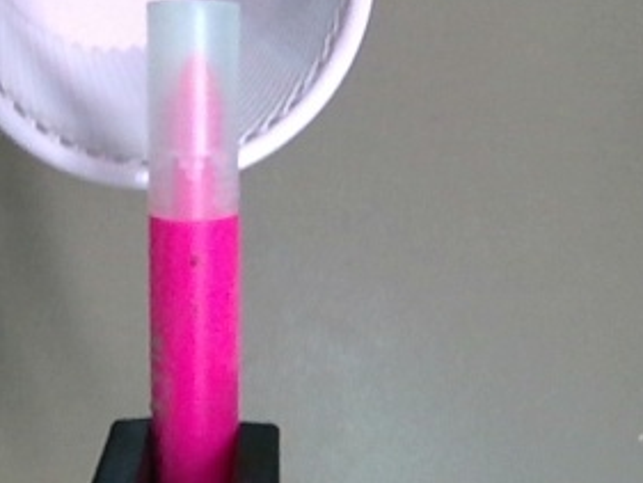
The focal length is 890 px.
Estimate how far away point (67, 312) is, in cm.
30.9
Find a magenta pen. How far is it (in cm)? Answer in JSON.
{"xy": [193, 33], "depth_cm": 14.2}
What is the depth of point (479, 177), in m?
0.339
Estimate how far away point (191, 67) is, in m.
0.142
